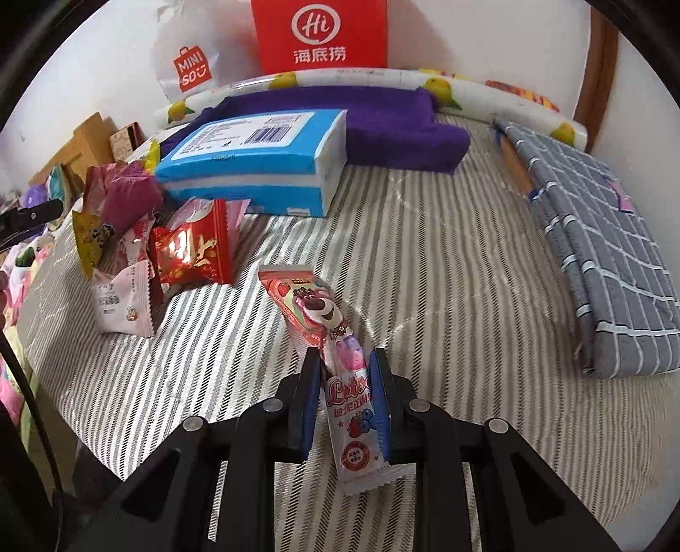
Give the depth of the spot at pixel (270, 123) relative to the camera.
0.176 m

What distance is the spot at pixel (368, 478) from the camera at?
0.091 m

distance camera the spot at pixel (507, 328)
0.142 m

